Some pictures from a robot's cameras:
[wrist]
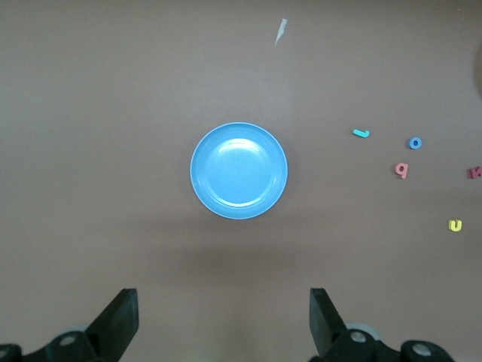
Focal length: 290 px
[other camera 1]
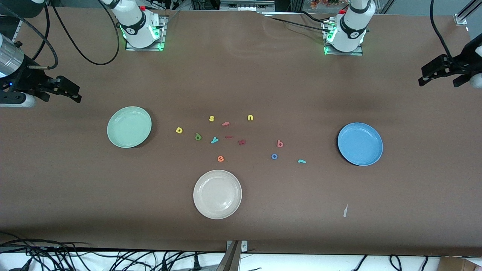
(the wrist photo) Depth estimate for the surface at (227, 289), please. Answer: 651 mm
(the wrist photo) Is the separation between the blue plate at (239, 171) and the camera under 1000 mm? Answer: Yes
